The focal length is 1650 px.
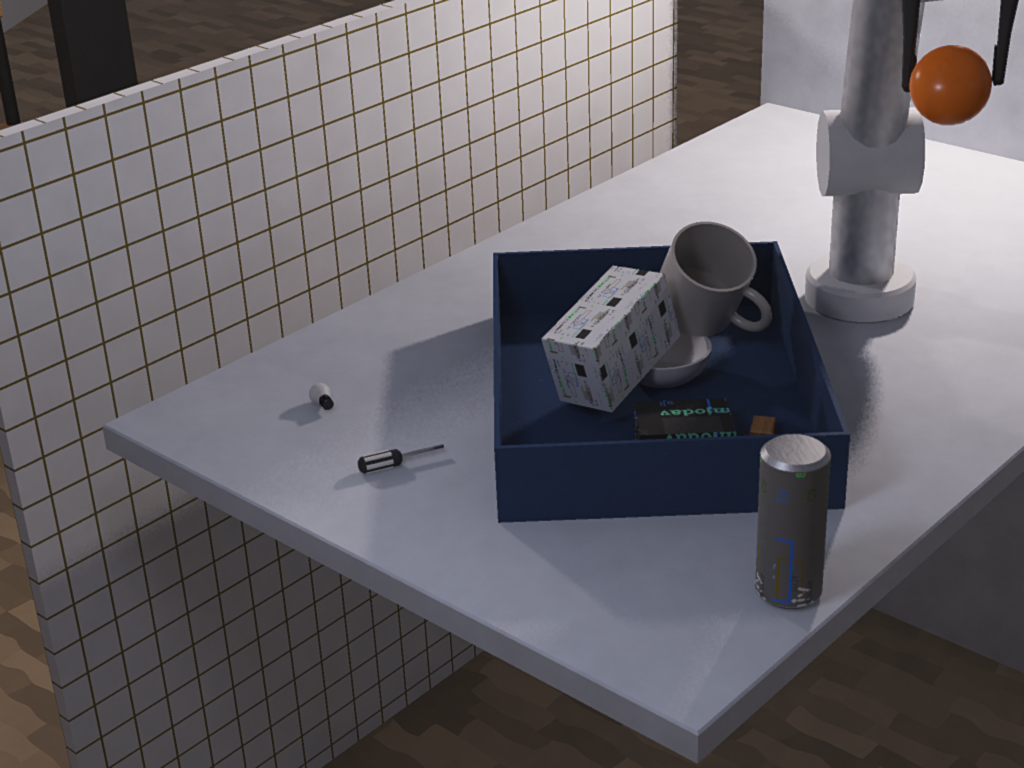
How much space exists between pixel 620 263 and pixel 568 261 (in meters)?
0.055

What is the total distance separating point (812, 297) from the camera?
5.738ft

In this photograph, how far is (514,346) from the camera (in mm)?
1706

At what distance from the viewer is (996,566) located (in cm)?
238.1

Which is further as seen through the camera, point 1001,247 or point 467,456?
point 1001,247

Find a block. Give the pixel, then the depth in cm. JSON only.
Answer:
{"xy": [763, 425], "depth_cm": 152.0}

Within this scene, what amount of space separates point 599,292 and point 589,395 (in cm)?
10.2

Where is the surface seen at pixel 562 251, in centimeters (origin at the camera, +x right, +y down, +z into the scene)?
(5.3, -14.0, 173.5)

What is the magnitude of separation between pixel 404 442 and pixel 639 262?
355 millimetres

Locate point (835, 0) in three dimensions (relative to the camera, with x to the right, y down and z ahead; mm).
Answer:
(431, -511, 2197)

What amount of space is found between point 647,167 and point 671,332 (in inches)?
23.46

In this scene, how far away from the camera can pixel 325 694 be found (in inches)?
89.09

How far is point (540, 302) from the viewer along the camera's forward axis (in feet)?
5.785

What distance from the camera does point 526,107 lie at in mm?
2213

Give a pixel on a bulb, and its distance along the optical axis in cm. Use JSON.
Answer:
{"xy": [321, 396], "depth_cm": 160.3}

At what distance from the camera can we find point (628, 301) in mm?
1538

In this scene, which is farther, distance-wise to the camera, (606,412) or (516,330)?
(516,330)

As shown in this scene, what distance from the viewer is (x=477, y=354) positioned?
1.700 meters

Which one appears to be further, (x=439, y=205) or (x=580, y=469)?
(x=439, y=205)
